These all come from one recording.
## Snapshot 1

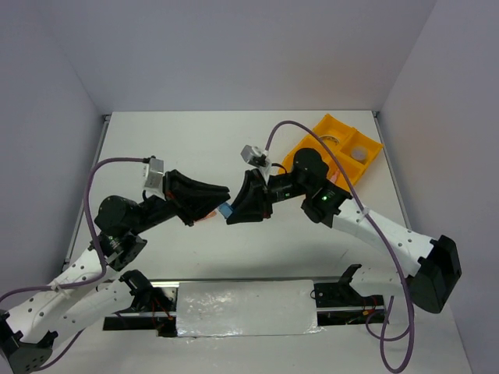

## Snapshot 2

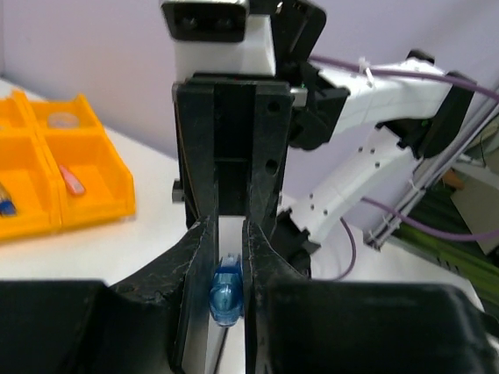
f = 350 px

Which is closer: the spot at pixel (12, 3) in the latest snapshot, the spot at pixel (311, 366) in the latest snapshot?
Going with the spot at pixel (311, 366) in the latest snapshot.
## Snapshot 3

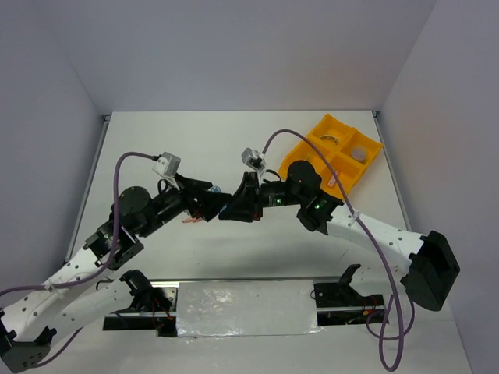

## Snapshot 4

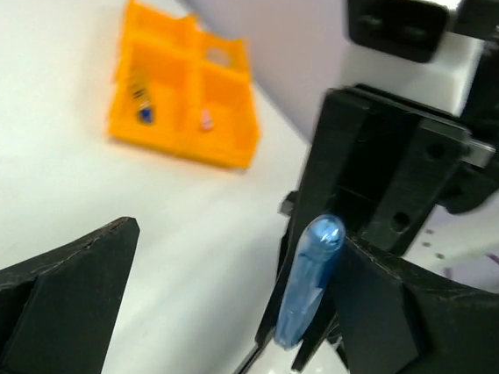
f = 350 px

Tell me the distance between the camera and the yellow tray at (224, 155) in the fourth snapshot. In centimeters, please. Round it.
58 centimeters, roughly.
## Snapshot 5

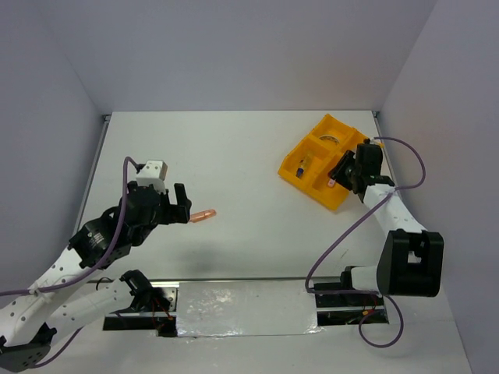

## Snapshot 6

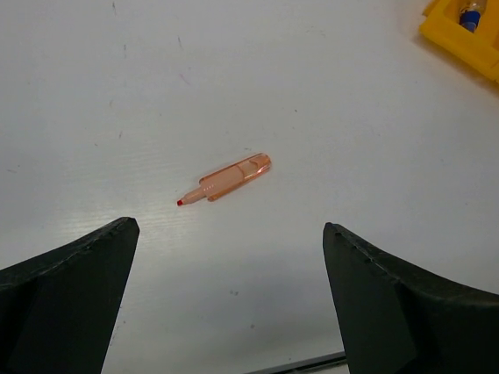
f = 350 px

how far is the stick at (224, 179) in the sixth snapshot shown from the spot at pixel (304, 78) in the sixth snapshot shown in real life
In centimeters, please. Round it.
17 centimeters
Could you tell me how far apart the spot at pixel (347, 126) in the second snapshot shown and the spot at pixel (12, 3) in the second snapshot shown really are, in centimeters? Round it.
About 80 centimeters apart.
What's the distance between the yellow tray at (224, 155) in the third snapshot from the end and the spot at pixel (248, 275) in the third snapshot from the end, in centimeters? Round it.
That's roughly 20 centimeters.
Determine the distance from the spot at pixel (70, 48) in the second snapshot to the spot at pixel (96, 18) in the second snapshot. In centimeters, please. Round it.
Estimated: 10 centimeters.
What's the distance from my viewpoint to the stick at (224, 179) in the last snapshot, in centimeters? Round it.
That's 38 centimeters.
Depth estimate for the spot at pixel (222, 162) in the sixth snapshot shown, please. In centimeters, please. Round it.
It's 39 centimeters away.
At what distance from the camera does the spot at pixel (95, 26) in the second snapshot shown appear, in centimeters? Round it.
Estimated at 73 centimeters.
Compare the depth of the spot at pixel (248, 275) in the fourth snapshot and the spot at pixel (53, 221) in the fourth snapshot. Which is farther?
The spot at pixel (248, 275) in the fourth snapshot is further away.
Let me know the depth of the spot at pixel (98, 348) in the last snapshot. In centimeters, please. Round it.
It's about 11 centimeters away.
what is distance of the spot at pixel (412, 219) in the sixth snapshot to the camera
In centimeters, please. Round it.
42 centimeters, roughly.
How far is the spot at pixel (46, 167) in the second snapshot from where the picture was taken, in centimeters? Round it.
Depth: 52 centimeters.
